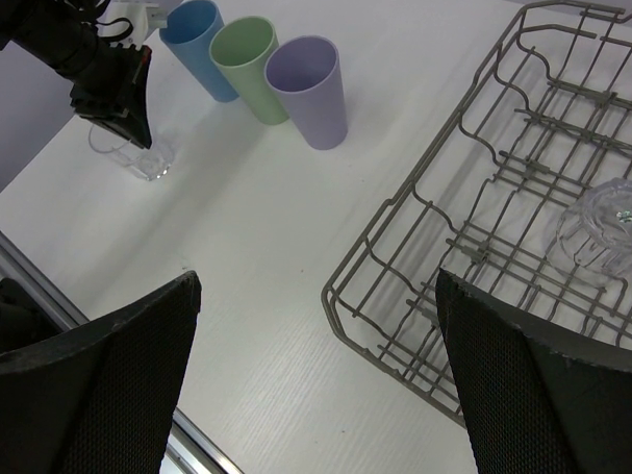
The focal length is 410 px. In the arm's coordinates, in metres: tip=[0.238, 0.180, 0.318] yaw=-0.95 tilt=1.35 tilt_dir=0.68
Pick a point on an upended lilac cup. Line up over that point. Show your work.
Upended lilac cup: at (303, 72)
Going straight down, the gripper lands at: (382, 368)
Gap right in the image: about -0.071 m
Gap up in the image: about 0.352 m
Image right, in the arm's axes = (cos(yaw), sin(yaw)) = (cos(-0.95), sin(-0.95)) = (0.582, -0.813)
Image up, in the arm's axes = (-sin(yaw), cos(yaw)) = (0.813, 0.582)
Move = gap right * image right + gap up * image up = -0.071 * (0.582, -0.813) + 0.352 * (0.813, 0.582) = (0.245, 0.263) m
New position = tip + move = (0.238, 0.180) + (0.245, 0.263) = (0.483, 0.443) m
Distance to move = sqrt(0.245^2 + 0.263^2) = 0.359 m
Lined up to begin with (within 0.02 m)? 0.359 >= 0.02, so no
